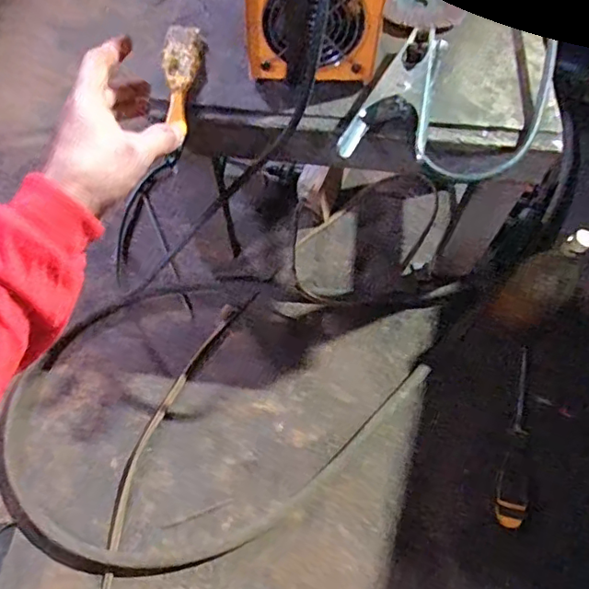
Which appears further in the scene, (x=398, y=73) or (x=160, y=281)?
(x=160, y=281)

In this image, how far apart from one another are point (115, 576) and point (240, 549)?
5.21 inches

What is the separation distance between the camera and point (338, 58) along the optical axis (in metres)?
0.47

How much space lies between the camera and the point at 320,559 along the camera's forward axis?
1.948 ft

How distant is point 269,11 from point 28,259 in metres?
0.28

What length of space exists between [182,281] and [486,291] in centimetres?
40.7

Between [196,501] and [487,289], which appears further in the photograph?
[487,289]

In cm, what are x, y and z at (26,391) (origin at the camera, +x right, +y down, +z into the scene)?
(-32.4, 11.7, 65.4)

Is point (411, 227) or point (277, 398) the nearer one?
point (277, 398)

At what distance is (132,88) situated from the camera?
1.466 ft

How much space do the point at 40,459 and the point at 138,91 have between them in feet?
1.40

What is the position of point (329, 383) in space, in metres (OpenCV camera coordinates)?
(0.044, 0.110, 0.674)

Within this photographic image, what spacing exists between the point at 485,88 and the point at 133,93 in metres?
0.32

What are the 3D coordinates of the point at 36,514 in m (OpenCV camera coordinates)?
(-0.280, 0.239, 0.589)

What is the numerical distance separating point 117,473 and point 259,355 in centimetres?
21.5

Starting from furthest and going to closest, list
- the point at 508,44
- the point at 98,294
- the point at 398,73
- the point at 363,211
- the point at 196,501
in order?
the point at 363,211 → the point at 98,294 → the point at 196,501 → the point at 508,44 → the point at 398,73

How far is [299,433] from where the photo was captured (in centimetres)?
64.9

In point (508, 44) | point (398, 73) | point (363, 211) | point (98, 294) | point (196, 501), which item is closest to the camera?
point (398, 73)

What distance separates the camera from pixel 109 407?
66.1 cm

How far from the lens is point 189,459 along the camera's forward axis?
2.071ft

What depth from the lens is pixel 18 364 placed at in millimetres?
370

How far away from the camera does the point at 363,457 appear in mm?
638

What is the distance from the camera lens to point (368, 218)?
2.617 feet
